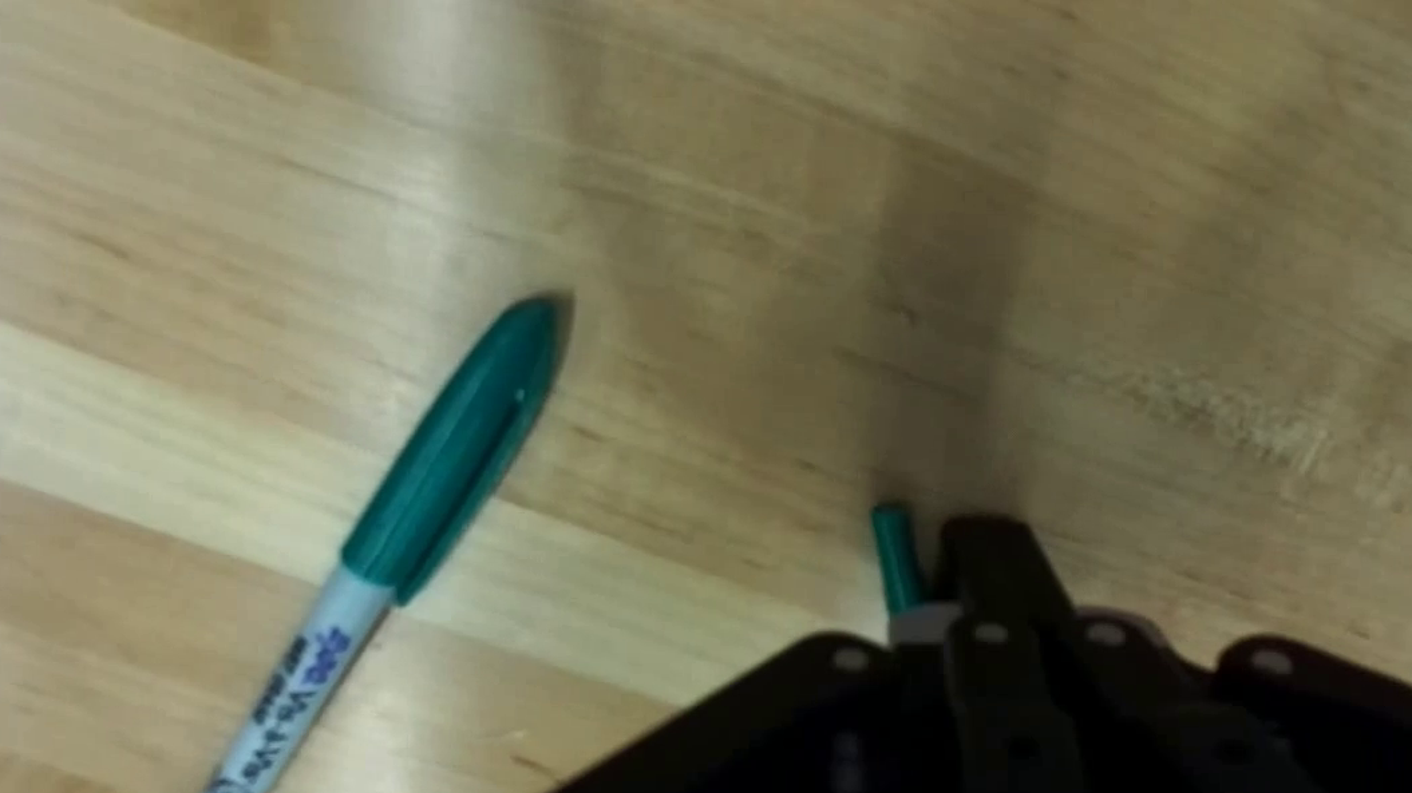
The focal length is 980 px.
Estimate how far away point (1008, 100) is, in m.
0.148
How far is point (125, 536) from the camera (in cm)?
16.7
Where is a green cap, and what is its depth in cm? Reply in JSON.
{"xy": [467, 439], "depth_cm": 15.5}
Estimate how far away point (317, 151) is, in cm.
15.0
